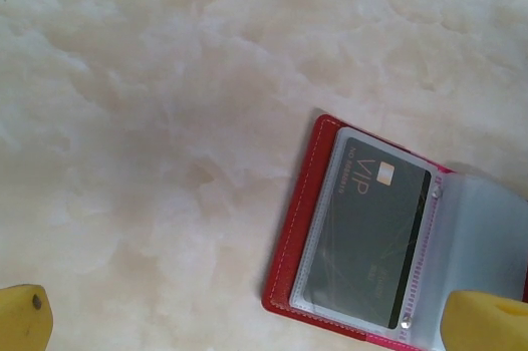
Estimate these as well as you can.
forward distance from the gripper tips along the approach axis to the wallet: 3.9 in
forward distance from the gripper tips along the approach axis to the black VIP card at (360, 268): 3.3 in
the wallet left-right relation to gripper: Right
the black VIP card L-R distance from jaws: Right 2.2 in
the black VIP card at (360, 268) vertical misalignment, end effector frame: Down 2.4 in
